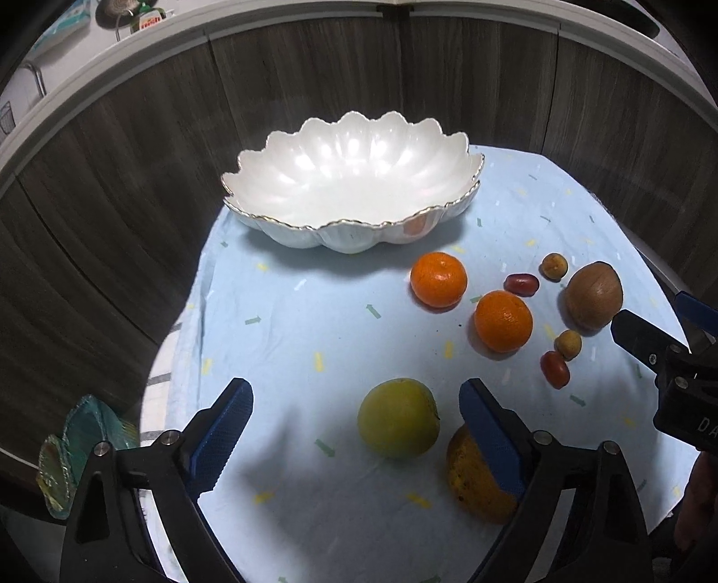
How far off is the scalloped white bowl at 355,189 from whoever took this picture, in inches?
12.8 inches

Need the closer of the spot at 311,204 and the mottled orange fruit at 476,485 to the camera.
the mottled orange fruit at 476,485

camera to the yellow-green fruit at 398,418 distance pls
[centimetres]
13.2 centimetres

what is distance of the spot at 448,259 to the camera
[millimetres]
204 millimetres

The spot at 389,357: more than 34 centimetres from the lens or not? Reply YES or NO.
NO

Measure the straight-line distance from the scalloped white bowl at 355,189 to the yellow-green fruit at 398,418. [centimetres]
28.2 centimetres

